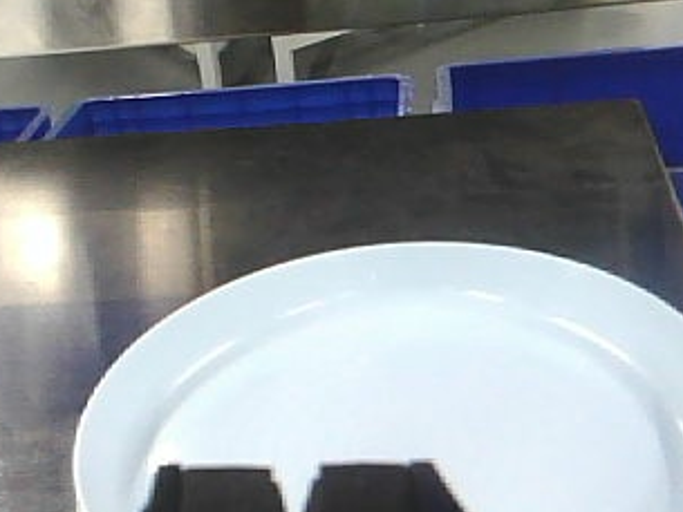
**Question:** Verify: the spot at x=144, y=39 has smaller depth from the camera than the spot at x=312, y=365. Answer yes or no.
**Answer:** No.

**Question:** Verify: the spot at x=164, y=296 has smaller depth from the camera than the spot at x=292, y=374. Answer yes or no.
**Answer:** No.

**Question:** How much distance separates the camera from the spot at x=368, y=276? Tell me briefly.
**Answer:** I'd say 15.5 in.

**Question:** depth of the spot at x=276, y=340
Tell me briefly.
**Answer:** About 14.9 in from the camera.

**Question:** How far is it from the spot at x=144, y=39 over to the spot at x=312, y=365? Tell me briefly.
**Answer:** 9.9 in or so.

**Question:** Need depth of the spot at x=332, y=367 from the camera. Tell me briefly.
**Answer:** It's about 14.4 in away.

